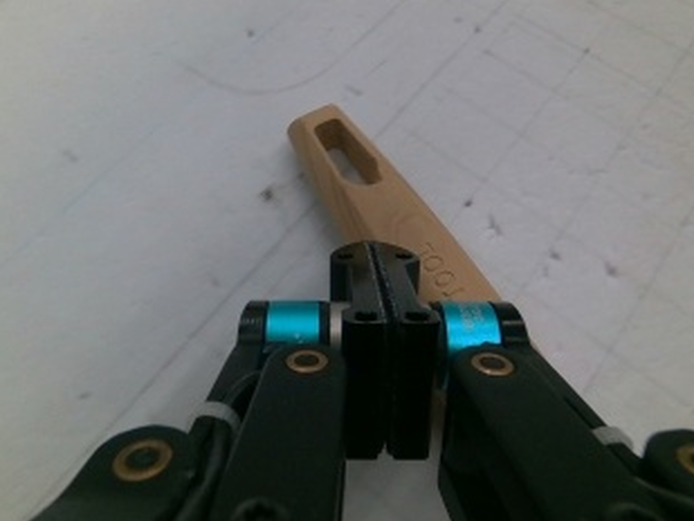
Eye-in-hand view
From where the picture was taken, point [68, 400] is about 11cm away.
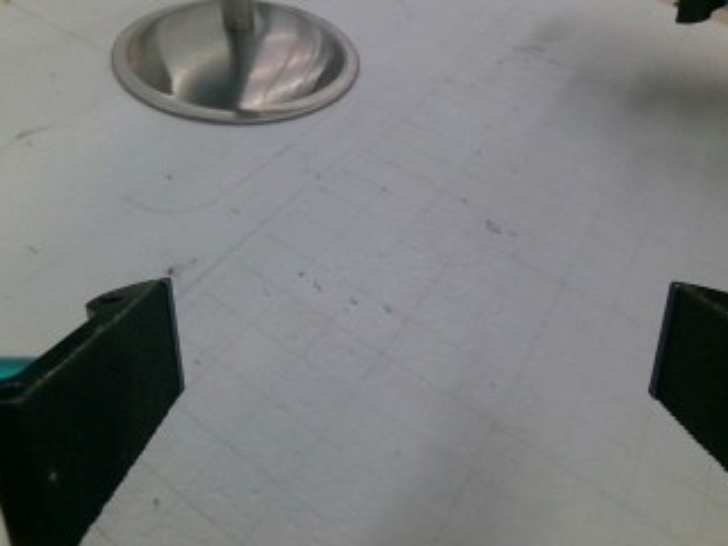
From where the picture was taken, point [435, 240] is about 23cm away.
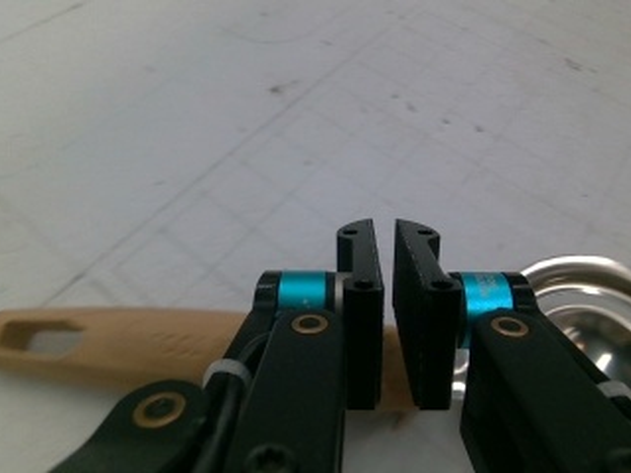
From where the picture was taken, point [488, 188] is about 16cm away.
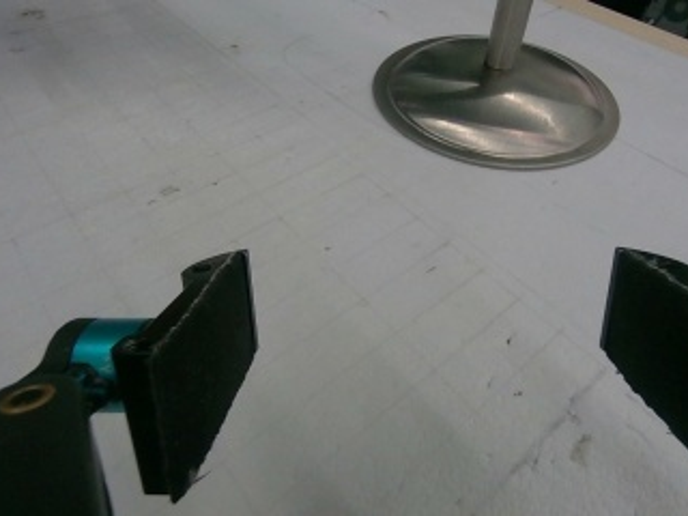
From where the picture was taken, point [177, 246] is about 20cm away.
